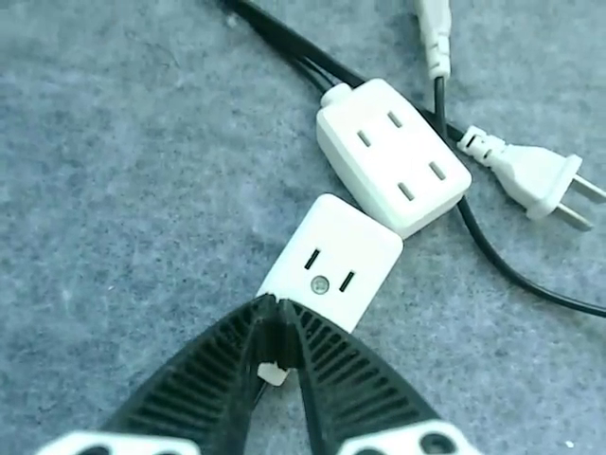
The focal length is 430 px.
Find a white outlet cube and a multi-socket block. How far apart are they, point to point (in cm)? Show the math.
White outlet cube: at (329, 259), depth ≈ 11.5 cm
Multi-socket block: at (392, 155), depth ≈ 12.8 cm
Gap in the image plane ≈ 3.6 cm
Depth gap = 12.8 − 11.5 = 1.3 cm
Total distance = √(gap in the image plane² + depth gap²) = √(3.6² + 1.3²) = 3.8 cm
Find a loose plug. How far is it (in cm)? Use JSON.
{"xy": [530, 178], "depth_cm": 14.1}
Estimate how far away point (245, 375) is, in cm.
9.4
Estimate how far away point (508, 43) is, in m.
0.16
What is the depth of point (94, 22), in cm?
15.1
